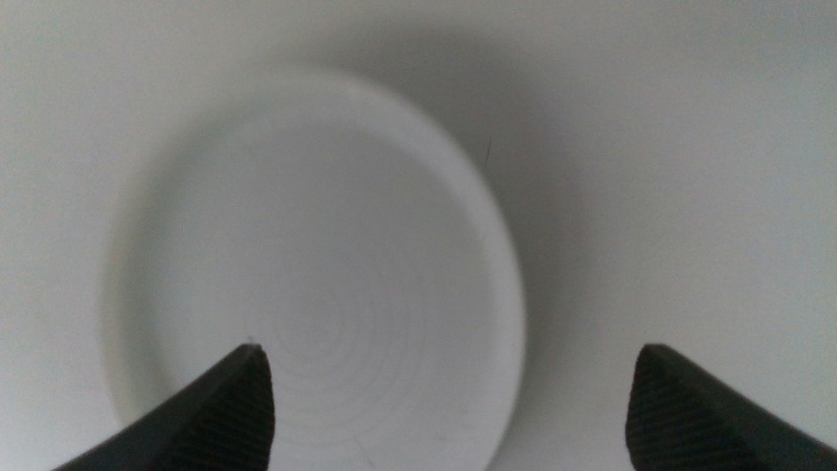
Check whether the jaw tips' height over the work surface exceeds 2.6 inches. yep
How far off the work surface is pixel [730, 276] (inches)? 0.0 inches
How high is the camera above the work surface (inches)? 9.5 inches
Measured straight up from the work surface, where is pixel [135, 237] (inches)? 0.6 inches
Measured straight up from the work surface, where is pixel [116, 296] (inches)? 0.8 inches
